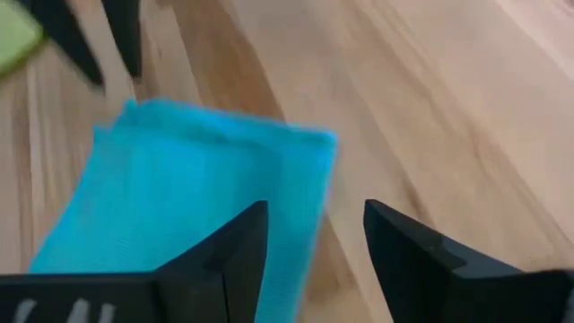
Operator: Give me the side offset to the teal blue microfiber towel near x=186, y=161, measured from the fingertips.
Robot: Probably 7.2cm left.
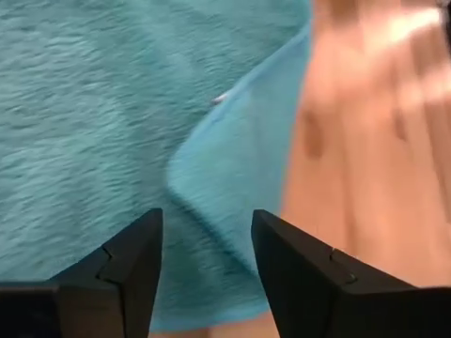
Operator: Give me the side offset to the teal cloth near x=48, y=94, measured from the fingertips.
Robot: Probably 6.0cm left.
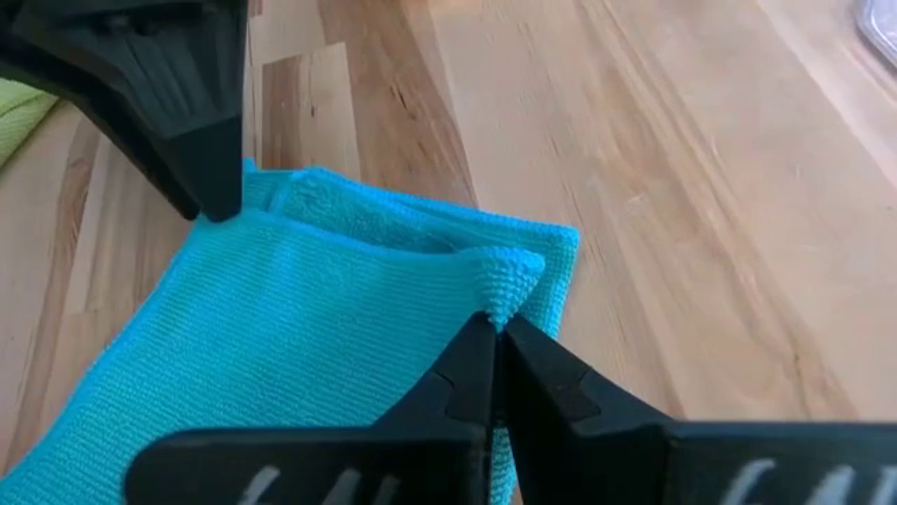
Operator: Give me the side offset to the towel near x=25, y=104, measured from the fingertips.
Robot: Probably 23.2cm left.
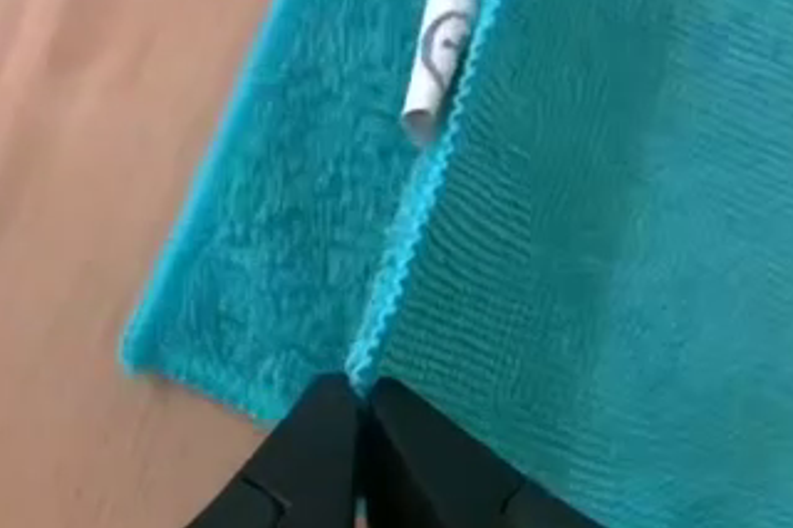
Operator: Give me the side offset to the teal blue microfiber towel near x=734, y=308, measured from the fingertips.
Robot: Probably 6.1cm right.
